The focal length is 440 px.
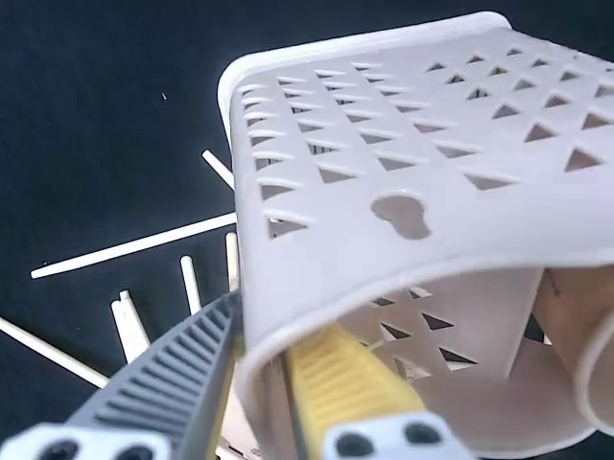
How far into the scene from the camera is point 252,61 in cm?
22.0

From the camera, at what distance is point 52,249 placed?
0.234 m

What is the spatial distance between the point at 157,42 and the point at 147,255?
4.33 inches

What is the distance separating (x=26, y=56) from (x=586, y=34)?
287 millimetres

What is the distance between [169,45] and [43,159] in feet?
0.289

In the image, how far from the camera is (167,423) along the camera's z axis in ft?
0.257

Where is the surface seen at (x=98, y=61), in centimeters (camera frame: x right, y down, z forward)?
(-10.0, -8.2, 22.3)

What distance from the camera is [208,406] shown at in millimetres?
89

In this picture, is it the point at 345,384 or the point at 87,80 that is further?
the point at 87,80

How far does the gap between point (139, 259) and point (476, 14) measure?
215mm

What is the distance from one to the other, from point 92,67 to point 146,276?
111 mm

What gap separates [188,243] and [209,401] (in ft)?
0.498

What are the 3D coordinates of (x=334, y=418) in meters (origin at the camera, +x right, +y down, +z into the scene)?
(0.007, 0.036, 0.082)

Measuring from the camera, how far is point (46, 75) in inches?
8.78

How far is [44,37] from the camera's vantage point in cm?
22.1

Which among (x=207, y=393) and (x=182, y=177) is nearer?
(x=207, y=393)

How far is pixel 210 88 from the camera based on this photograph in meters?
0.225

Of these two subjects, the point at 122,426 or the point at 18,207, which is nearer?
the point at 122,426

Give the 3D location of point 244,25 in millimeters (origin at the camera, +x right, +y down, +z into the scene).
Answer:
(-26, -101, 222)

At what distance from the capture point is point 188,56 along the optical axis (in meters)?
0.223

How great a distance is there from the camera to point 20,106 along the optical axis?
225 millimetres
